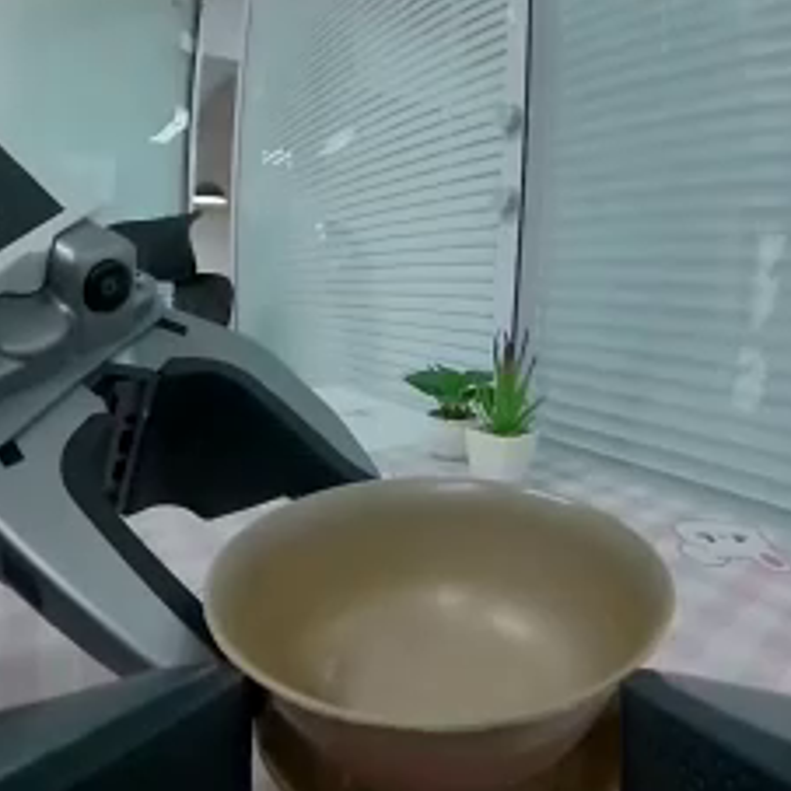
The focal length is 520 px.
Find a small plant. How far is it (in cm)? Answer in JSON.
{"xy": [502, 404], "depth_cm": 46.6}
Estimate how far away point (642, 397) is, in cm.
51.4
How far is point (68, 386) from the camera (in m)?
0.140
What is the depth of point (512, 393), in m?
0.463
